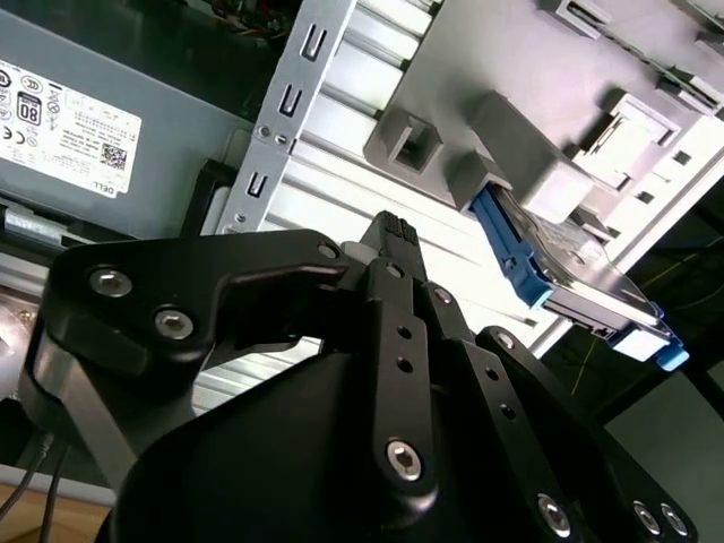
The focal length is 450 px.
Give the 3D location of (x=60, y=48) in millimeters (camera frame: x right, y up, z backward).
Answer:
(-114, 84, -168)

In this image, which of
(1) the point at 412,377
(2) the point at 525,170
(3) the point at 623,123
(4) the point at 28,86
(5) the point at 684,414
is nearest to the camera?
(1) the point at 412,377

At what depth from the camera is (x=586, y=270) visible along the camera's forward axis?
26.9 cm

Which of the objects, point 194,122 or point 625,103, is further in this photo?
point 625,103

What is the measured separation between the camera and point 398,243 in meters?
0.15

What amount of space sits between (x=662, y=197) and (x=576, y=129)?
0.381 ft

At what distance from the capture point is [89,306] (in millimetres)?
67

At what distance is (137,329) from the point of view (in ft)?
0.22

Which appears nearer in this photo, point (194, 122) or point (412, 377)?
point (412, 377)

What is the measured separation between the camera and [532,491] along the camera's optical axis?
0.07 m

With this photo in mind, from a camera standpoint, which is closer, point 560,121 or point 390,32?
point 390,32

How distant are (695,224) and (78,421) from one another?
164.3cm

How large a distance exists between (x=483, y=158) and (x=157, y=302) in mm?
312

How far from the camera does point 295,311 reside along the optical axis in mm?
109

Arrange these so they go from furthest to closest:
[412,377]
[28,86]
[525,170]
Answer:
[525,170], [28,86], [412,377]

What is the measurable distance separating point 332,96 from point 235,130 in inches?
6.49

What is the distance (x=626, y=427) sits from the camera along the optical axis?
6.046 ft

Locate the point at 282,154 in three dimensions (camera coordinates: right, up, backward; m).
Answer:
(-0.031, 0.046, -0.178)

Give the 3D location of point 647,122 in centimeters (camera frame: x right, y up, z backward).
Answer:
(21.4, 10.9, -33.1)

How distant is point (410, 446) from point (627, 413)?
2.17 meters

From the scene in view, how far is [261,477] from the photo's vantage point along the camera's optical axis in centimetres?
6.1

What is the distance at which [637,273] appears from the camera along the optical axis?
145.8 centimetres
